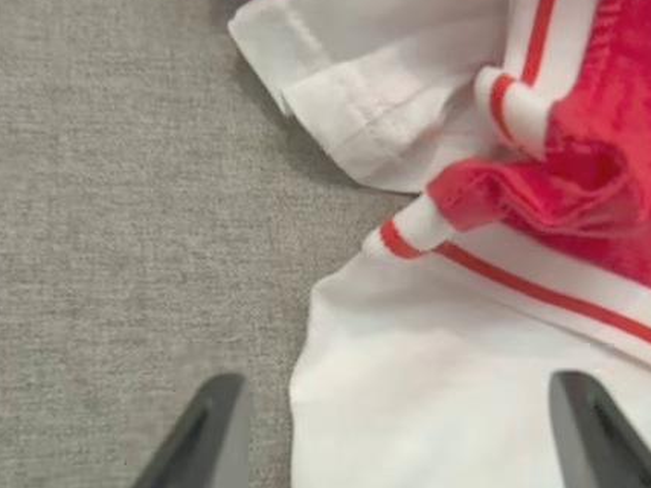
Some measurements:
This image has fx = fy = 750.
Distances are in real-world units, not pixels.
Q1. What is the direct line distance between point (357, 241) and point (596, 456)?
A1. about 10.5 centimetres

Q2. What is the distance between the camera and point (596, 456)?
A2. about 8.0 centimetres

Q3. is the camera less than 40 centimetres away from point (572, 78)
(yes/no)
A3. yes

